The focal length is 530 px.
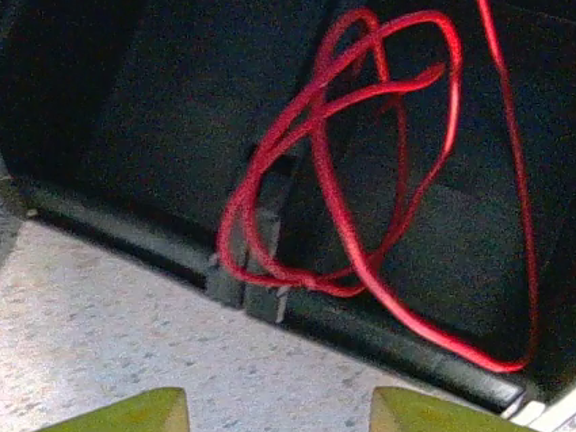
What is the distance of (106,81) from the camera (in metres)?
0.26

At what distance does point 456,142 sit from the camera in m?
0.24

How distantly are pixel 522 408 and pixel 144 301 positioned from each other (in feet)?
0.55

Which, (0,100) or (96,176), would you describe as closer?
(0,100)

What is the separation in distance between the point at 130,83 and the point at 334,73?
0.17 metres

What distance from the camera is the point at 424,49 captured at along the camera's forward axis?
0.793 ft

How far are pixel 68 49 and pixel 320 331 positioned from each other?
0.16 metres

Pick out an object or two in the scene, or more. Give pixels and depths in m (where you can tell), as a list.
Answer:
- loose red cable [454, 90]
- black tray [107, 90]: 0.262 m

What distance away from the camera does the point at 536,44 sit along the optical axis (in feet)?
0.77

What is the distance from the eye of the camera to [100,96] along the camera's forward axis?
0.851ft

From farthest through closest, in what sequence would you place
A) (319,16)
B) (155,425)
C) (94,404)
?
(94,404)
(319,16)
(155,425)

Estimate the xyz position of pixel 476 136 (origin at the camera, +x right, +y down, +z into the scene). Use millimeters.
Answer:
(82, -35, 235)

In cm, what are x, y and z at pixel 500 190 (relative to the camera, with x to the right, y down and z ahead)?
(9.1, -1.1, 23.1)

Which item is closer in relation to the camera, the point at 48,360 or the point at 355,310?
the point at 355,310

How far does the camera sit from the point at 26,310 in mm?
264

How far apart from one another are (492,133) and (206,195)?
13.2 cm

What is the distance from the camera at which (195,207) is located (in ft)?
0.83

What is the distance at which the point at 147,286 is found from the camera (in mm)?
255
